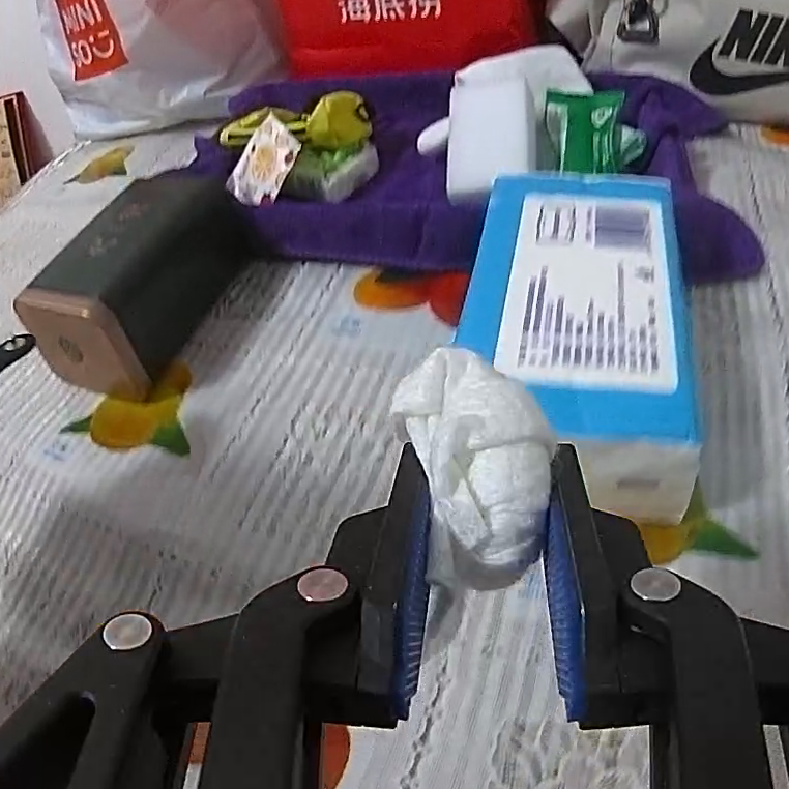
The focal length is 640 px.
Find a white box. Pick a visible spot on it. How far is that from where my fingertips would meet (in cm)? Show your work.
Where the fingertips would meet: pixel (494, 476), depth ≈ 12.9 cm
White box: pixel (490, 125), depth ≈ 37.6 cm
Forward = object depth - fingertip depth = 37.6 - 12.9 = 24.7 cm
Right of the fingertips ≈ 0.0 cm
Down from the fingertips ≈ -14.2 cm
Total distance = √(forward² + right² + down²) = √(24.7² + 0.0² + (-14.2)²) = 28.5 cm
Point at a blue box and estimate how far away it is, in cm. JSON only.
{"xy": [578, 301], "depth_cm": 24.2}
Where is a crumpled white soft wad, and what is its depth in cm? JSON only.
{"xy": [475, 424], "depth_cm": 10.9}
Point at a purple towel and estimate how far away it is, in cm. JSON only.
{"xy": [372, 217], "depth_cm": 34.5}
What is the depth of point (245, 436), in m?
0.28
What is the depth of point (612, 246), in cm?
26.5
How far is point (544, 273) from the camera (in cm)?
25.5
